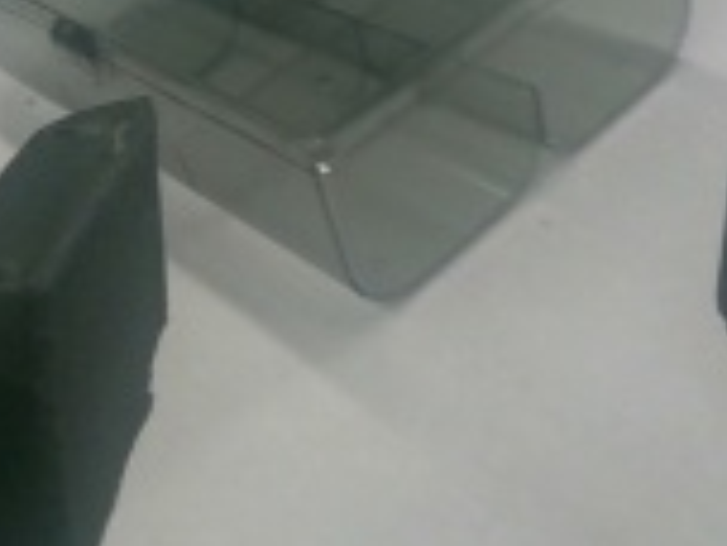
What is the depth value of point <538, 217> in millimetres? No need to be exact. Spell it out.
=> Two hundred forty millimetres
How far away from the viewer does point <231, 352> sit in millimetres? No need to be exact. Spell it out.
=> Two hundred thirty-one millimetres
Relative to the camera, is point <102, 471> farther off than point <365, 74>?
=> No
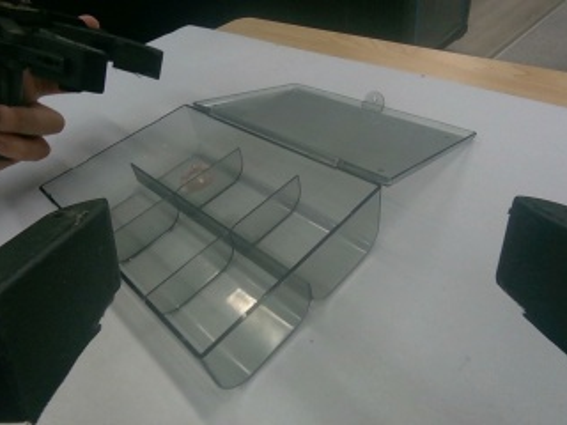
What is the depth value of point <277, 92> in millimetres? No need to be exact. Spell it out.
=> Three hundred seventy-nine millimetres
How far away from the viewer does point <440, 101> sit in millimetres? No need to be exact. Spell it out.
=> Three hundred thirty-two millimetres
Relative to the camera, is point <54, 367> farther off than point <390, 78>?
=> No
